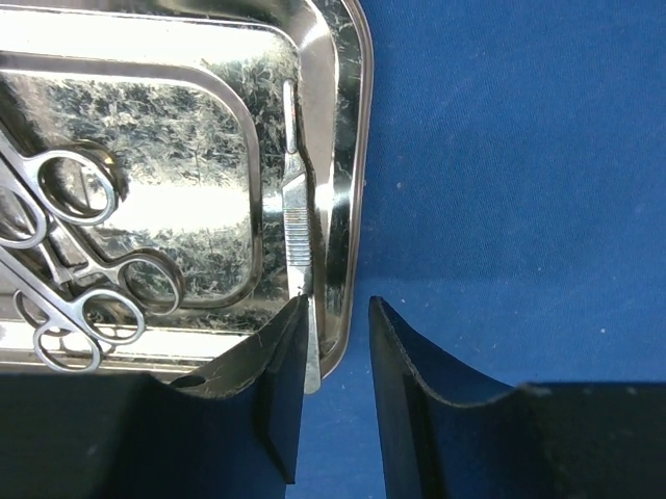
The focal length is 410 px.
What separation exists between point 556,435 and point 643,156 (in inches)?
5.90

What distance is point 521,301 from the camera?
0.561ft

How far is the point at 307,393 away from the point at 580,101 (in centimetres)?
15.8

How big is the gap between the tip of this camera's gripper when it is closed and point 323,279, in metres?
0.017

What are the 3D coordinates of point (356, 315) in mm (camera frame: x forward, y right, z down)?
(175, 6, 25)

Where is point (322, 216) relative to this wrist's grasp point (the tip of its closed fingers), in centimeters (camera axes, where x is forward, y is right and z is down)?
(0.2, -0.6, -3.2)

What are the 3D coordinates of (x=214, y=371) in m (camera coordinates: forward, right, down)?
(0.080, -0.025, 0.023)

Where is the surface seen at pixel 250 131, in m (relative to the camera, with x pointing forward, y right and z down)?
(0.138, -0.031, -0.042)

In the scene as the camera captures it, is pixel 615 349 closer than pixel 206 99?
No

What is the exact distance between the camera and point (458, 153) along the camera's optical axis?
14.1 centimetres

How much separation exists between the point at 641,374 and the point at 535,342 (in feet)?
0.192

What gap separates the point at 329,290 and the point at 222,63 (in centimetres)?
9.0

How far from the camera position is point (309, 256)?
15.6cm

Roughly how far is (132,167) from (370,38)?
0.302 feet

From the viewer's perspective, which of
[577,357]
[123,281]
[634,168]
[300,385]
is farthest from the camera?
[577,357]

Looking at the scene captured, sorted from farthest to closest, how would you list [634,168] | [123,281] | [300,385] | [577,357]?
[577,357] > [123,281] > [634,168] > [300,385]

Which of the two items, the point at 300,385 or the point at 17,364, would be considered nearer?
the point at 300,385

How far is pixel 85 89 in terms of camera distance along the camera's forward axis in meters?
0.131

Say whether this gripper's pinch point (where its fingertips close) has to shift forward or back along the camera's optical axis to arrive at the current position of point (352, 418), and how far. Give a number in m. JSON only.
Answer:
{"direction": "forward", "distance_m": 0.058}

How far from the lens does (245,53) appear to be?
126 mm

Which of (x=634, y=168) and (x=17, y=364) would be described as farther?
(x=17, y=364)

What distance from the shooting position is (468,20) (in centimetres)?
12.1

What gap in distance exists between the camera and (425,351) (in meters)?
0.092

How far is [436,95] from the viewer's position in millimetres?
132

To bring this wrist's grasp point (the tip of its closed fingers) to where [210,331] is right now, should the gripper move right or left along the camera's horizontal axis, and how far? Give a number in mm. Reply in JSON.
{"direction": "left", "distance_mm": 56}

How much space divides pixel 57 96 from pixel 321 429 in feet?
0.598

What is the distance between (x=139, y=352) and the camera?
0.184 metres
